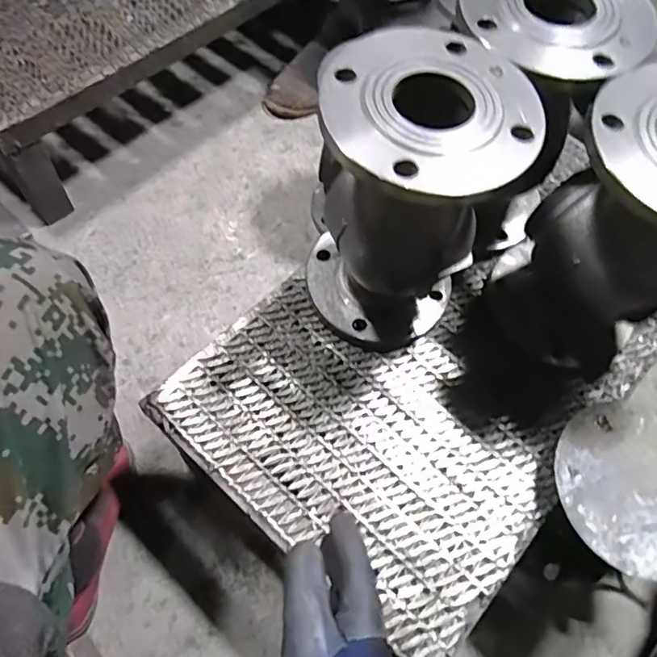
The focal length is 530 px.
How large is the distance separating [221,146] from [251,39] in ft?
1.01

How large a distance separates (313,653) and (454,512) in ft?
0.88

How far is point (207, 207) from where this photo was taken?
36.79 inches

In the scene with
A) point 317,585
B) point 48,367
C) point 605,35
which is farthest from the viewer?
point 605,35

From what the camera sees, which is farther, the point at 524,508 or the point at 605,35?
the point at 524,508

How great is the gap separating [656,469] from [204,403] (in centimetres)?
46.6

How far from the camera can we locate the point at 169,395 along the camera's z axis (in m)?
0.57

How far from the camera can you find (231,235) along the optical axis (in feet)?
2.98

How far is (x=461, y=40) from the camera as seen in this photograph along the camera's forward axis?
0.44m

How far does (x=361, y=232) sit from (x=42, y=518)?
0.35 metres

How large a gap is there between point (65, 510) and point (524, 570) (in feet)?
1.81

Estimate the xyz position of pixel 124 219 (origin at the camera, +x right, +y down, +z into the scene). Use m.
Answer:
(-0.352, -0.188, 0.915)

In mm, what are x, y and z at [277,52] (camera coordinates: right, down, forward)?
(-113, -609, 1170)

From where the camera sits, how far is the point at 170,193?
0.94 metres

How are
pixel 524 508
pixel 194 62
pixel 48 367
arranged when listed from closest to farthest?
pixel 48 367, pixel 524 508, pixel 194 62

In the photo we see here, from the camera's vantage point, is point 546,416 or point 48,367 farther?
point 546,416

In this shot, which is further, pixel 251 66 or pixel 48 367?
pixel 251 66

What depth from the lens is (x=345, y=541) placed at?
1.319 ft

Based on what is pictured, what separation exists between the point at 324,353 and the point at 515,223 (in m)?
0.29

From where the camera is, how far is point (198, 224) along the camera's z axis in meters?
0.92

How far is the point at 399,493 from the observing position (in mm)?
545

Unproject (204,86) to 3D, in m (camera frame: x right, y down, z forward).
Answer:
(-0.253, -0.494, 1.082)

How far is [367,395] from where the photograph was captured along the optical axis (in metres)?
0.59
